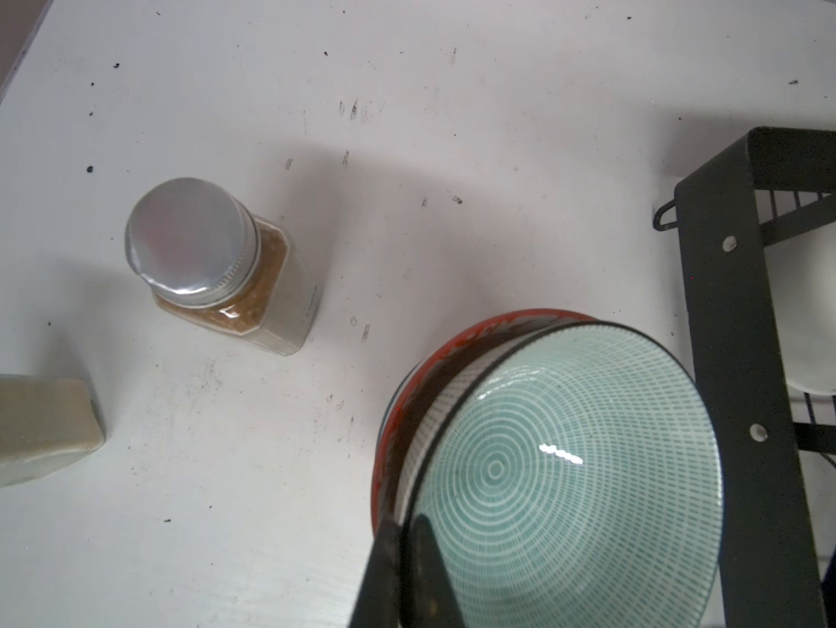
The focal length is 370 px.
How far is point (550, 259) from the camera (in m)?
0.258
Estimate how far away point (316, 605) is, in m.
0.213
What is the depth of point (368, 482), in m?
0.224
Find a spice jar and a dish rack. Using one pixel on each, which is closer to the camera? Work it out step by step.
Spice jar: at (219, 264), depth ≈ 12.8 cm
Dish rack: at (789, 613), depth ≈ 17.1 cm
Comparison: 12.8 < 17.1
Answer: spice jar
